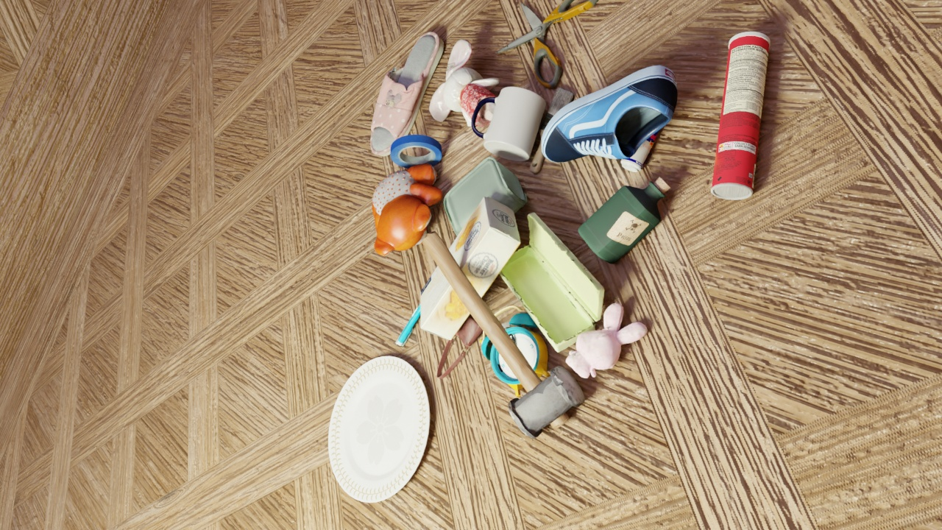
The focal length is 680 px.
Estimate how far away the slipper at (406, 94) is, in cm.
136.5
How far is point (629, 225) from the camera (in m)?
0.900
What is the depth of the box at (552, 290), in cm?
98.0
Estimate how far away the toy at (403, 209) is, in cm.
122.7
